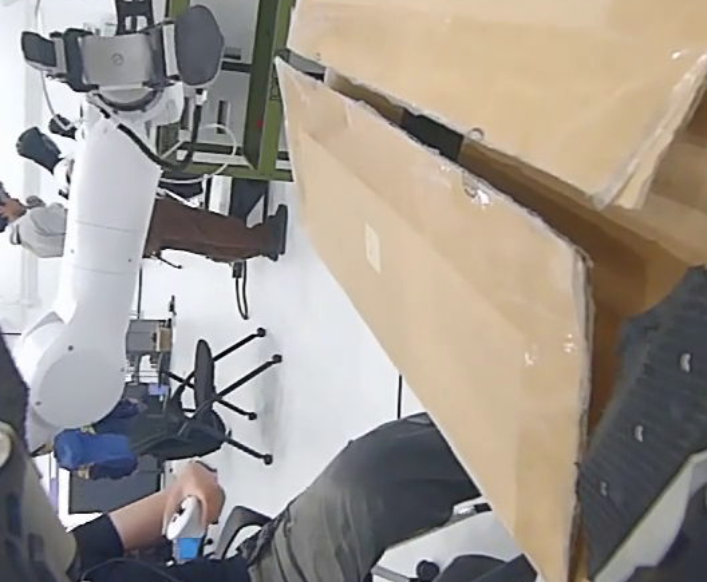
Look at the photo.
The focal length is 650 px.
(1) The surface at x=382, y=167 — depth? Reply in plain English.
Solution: 24.4 centimetres, roughly.
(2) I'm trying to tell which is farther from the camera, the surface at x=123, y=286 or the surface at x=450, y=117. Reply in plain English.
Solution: That would be the surface at x=123, y=286.
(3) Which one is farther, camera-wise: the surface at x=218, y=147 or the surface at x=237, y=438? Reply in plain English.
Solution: I think the surface at x=237, y=438.
